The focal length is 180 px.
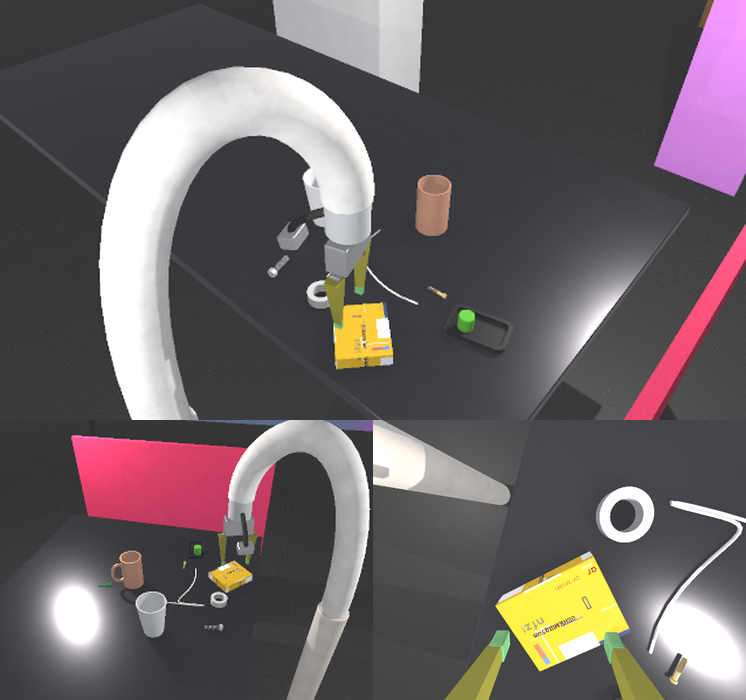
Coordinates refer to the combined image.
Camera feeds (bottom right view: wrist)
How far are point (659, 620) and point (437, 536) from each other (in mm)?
954

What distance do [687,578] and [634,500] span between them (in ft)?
0.37

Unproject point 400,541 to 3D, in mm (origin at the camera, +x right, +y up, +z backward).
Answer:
(-758, 89, -847)

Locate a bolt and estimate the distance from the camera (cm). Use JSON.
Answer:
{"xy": [678, 671], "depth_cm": 22.9}

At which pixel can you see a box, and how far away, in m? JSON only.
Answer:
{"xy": [562, 612], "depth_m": 0.187}

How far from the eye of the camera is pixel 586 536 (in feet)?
0.63

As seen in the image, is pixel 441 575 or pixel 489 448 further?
pixel 441 575

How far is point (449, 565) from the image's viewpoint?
0.88 meters

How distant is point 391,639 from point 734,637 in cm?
141.5

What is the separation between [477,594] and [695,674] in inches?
35.61

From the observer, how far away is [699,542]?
194 mm

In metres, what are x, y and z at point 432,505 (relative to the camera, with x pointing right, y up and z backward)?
(-0.576, 0.246, -0.806)

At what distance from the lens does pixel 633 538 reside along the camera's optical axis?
17.5 cm

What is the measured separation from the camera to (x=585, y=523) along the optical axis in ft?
0.62

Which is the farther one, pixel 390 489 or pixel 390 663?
pixel 390 663

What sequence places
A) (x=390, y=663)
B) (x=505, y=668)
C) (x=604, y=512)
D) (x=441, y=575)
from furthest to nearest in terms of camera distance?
(x=390, y=663) > (x=441, y=575) > (x=505, y=668) > (x=604, y=512)

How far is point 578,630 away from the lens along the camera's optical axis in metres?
0.19

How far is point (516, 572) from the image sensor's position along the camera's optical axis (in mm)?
204

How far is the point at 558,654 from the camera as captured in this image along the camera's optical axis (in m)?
0.20
